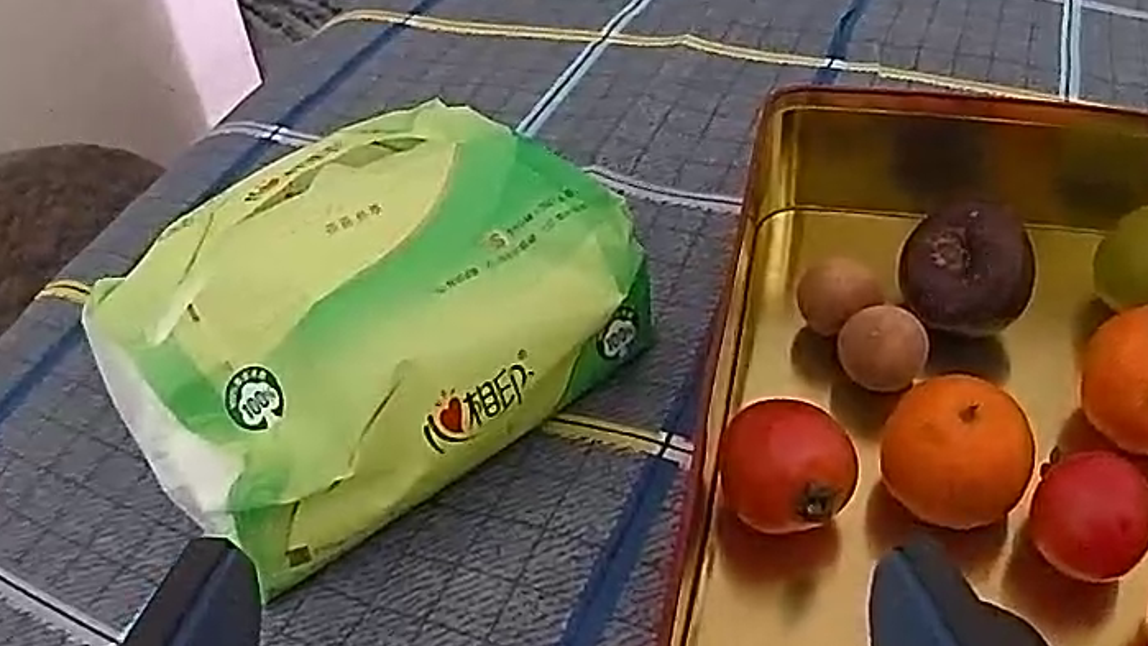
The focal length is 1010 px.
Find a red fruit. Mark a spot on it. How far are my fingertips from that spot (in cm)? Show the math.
Where the fingertips would meet: at (562, 551), depth ≈ 13.1 cm
Red fruit: at (785, 457), depth ≈ 22.3 cm
Forward = object depth − fingertip depth = 22.3 − 13.1 = 9.2 cm
Right of the fingertips ≈ 5.0 cm
Down from the fingertips ≈ 0.4 cm
Distance = √(forward² + right² + down²) = √(9.2² + 5.0² + 0.4²) = 10.5 cm
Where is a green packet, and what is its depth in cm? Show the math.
Location: (403, 293)
Opposite edges: (147, 459), (586, 173)
Apparent size = √((586 − 147)² + (459 − 173)²) = 524 px
True size ≈ 13.7 cm
Depth = focal length × true size / apparent size = 1010 × 13.7 / 524 = 26.4 cm
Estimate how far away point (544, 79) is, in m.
0.426
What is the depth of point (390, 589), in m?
0.241
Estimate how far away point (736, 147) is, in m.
0.373
